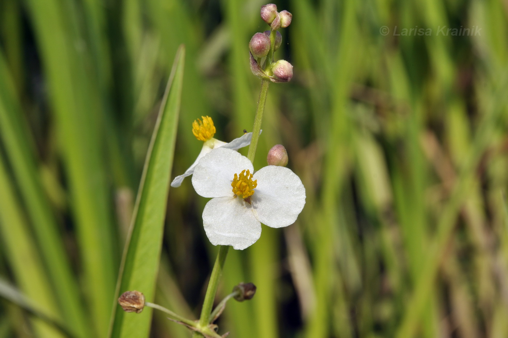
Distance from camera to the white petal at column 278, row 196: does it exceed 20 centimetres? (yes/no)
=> no
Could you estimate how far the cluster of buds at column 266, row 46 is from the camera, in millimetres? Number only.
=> 149
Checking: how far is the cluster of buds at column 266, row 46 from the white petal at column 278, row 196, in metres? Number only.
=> 0.036
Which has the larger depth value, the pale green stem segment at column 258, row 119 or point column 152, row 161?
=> point column 152, row 161
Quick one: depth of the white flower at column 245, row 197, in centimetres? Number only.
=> 15.5
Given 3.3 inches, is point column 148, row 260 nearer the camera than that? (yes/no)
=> no
